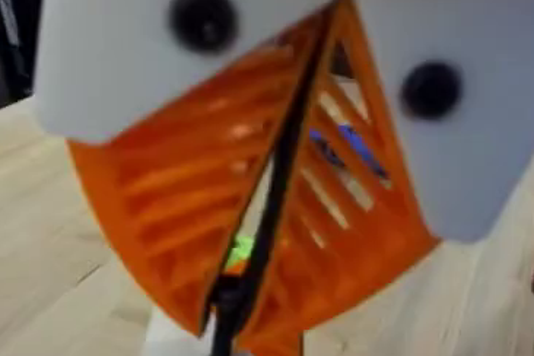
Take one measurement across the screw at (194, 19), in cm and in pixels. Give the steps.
True span ≈ 1.0 cm
Edge pixels: (169, 19), (237, 19)
Span in pixels = 237 - 169 = 68 px
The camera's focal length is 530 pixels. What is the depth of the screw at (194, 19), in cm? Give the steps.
Distance = focal length · true span / span in pixels = 530 · 1.0 / 68 = 7.8 cm
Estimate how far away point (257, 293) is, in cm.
14.6
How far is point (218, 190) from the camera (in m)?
0.12
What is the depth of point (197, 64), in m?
0.08
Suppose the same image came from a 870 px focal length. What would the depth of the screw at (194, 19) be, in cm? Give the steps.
Distance = focal length · true span / span in pixels = 870 · 1.0 / 68 = 12.8 cm
